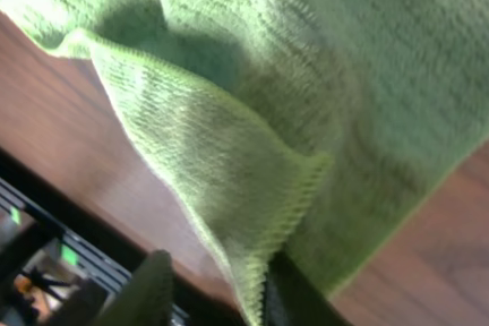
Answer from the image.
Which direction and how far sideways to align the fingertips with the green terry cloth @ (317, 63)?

3.9 centimeters right

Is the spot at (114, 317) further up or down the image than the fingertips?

down

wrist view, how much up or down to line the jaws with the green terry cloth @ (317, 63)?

4.1 centimeters up

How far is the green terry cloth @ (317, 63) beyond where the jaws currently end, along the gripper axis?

6.0 centimeters

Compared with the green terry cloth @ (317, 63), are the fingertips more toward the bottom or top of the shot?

bottom

